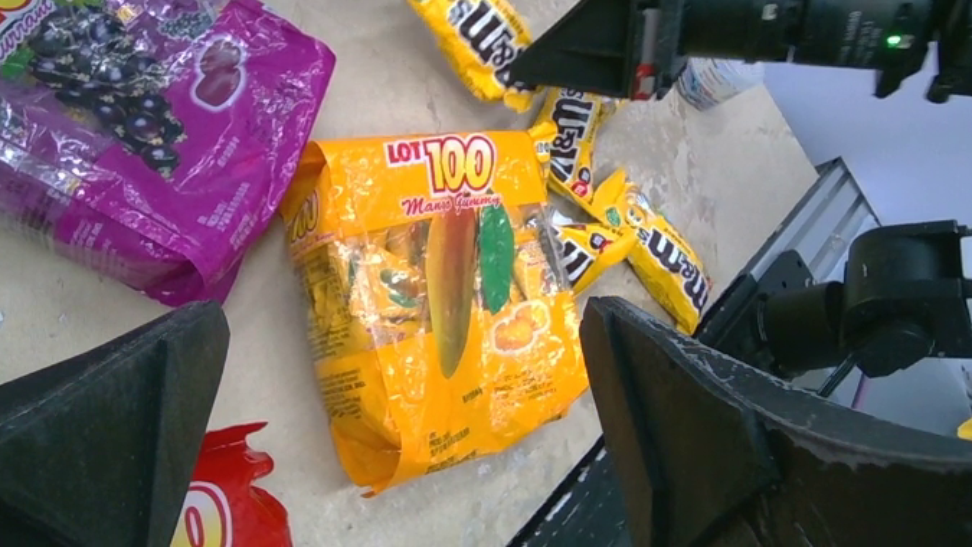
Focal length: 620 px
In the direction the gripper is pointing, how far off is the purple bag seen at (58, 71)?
0.124 m.
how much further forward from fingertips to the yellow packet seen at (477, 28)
0.248 m.
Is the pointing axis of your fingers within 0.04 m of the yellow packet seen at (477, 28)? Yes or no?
No.
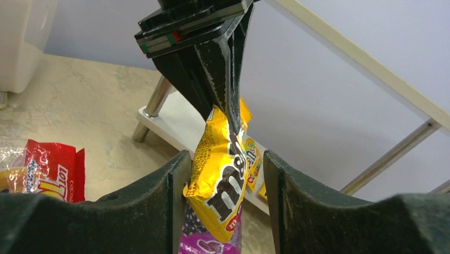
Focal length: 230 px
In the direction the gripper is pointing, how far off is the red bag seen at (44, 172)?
0.027 m.
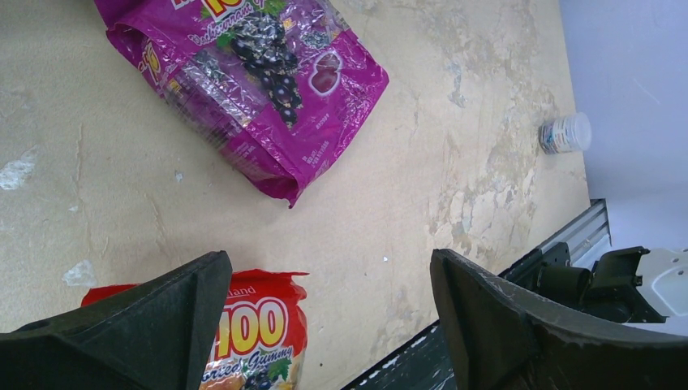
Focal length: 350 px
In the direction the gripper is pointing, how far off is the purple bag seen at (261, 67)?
0.150 m.
